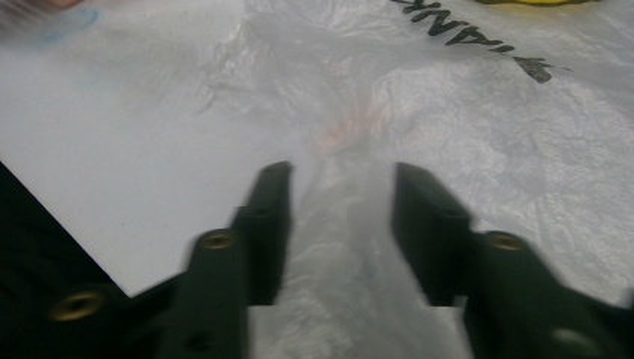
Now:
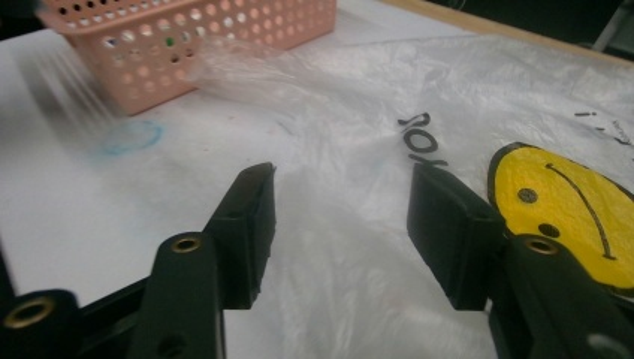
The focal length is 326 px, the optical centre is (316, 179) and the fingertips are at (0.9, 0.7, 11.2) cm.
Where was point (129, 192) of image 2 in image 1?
[75, 60]
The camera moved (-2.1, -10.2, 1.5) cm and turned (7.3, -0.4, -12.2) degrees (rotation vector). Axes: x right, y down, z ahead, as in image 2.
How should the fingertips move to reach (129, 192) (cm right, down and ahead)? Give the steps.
In image 1: (75, 60)
Lens distortion: small
With the camera's turn undone = (75, 60) rotated by (-7.3, 0.4, 12.2) degrees = (114, 61)
Shift in y = 61 - 192 = -131 px
Pixels from centre = 61 - 179 = -118 px
Depth = (focal length * move down - pixels from centre * move ahead) / shift = (326 * (-10.2) - (-118) * 1.5) / (-131) = (-3325.2 - (-177)) / (-131) = -3148.2 / (-131) = 24.0 cm
Right of the camera = (x - centre x) * depth / focal length = (129 - 316) * 24.0 / 326 = -13.8 cm
Down from the camera = (y - centre y) * depth / focal length = (192 - 179) * 24.0 / 326 = 1.0 cm
Offset = (right, down, depth) - fingertips = (-13.8, 1.0, 24.0) - (0.9, 0.7, 11.2) = (-14.7, 0.3, 12.8) cm
Is that point where the fingertips would close? no
